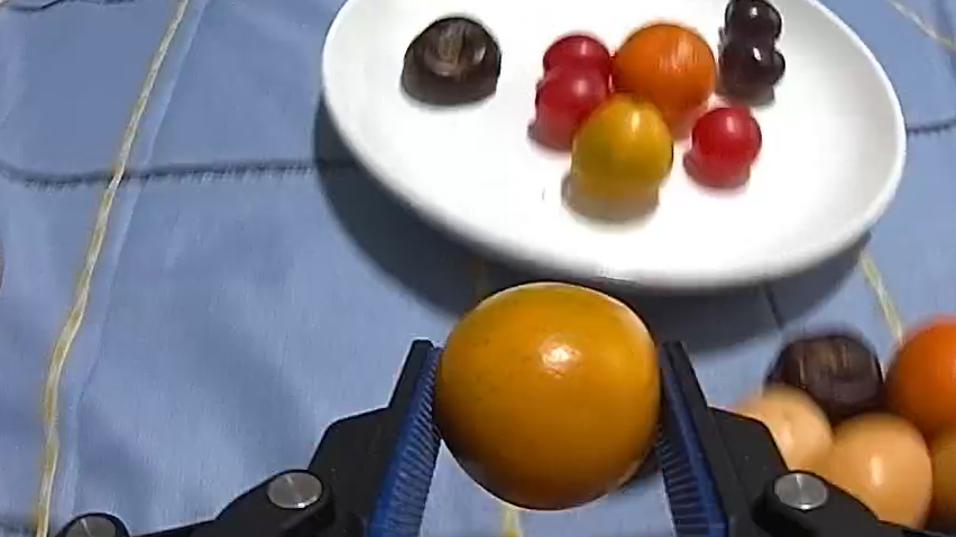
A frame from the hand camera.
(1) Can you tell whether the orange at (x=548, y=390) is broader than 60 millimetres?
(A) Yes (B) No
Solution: (B)
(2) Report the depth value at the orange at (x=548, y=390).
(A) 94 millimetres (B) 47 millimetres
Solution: (A)
